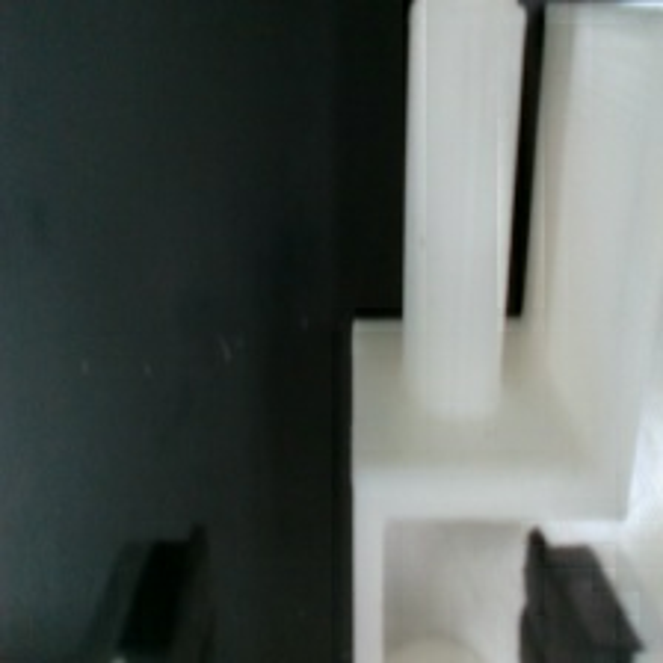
The distance from the camera to the point at (96, 261) is 9cm.
The distance from the camera to the point at (93, 179) is 8cm.
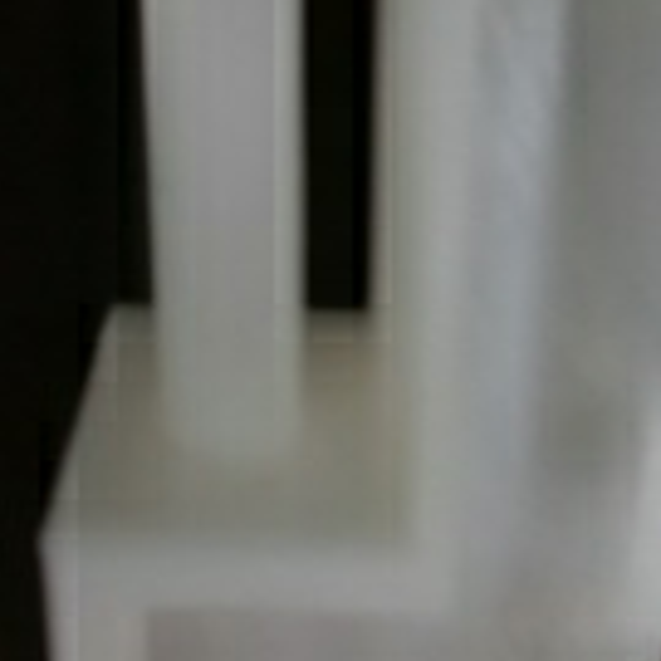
The distance from the camera to the point at (232, 90) is 7cm.
The distance from the camera to the point at (51, 26) is 8cm.
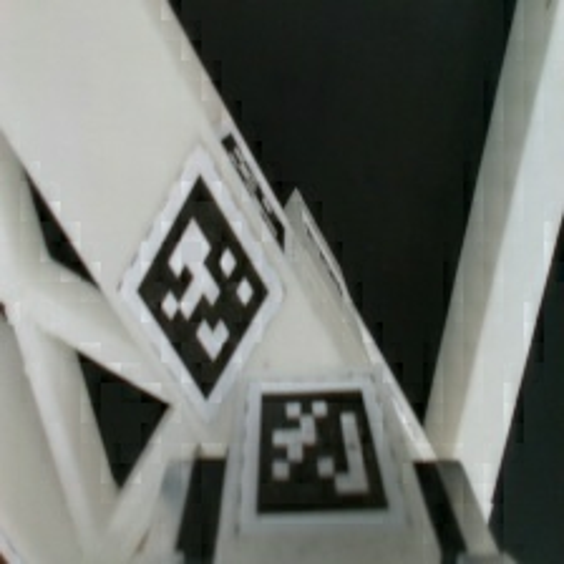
The distance from the camera to the point at (23, 79) is 8cm.
The distance from the camera to the point at (263, 336) is 9cm.
